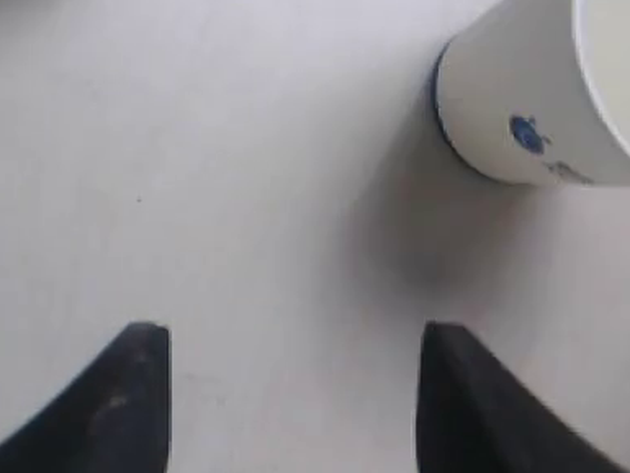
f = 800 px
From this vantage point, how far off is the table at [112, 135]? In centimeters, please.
approx. 21.7 cm
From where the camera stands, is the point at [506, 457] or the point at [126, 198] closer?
the point at [506, 457]
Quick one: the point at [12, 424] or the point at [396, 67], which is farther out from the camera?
the point at [396, 67]
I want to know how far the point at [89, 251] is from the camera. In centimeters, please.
approx. 21.3 cm
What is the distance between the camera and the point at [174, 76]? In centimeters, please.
approx. 22.4 cm
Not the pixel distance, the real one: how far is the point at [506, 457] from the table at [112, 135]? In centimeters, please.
approx. 16.0 cm
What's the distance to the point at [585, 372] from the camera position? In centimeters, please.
approx. 26.0 cm
